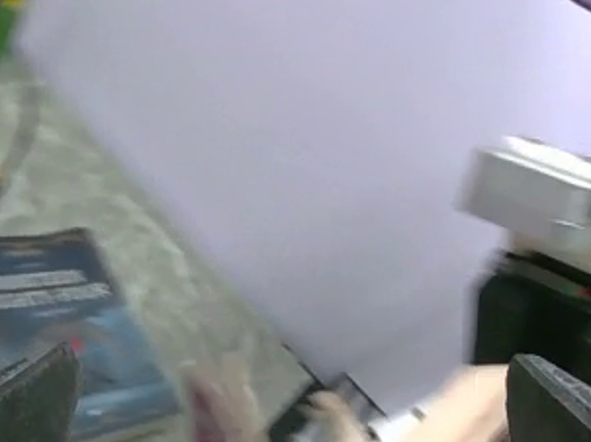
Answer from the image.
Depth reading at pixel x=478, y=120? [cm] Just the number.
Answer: 80.6
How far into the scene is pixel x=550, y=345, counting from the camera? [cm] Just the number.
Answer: 28.7
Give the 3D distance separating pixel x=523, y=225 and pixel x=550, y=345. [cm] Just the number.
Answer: 6.6
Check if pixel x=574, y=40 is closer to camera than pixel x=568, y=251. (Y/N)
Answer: N
